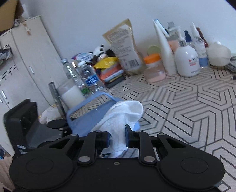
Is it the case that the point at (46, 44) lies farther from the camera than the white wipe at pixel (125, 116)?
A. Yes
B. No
A. Yes
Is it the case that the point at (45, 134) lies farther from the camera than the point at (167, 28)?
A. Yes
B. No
B. No
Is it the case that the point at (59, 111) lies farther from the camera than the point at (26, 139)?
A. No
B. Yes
B. Yes
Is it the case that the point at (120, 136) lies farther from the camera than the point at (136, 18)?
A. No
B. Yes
A. No
